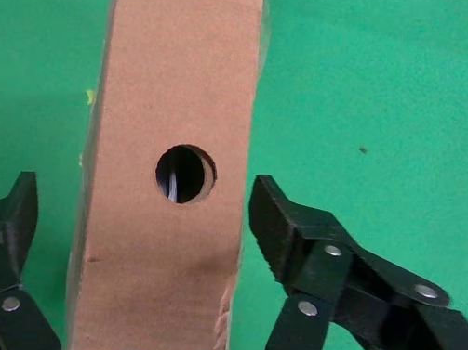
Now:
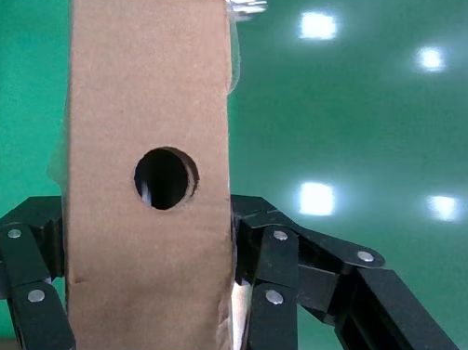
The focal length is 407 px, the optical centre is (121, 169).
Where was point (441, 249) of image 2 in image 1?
out of view
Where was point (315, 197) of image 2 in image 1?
out of view
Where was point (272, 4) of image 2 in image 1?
out of view
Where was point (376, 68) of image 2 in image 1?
out of view
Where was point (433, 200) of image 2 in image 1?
out of view
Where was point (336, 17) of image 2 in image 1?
out of view
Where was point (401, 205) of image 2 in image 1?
out of view
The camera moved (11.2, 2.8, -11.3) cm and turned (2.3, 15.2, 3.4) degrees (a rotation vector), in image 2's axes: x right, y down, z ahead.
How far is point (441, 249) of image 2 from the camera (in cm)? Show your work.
Match in image 1: out of view, so can't triangulate
Depth ≈ 65.6 cm
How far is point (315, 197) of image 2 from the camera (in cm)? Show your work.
Match in image 1: out of view, so can't triangulate
Depth ≈ 60.2 cm
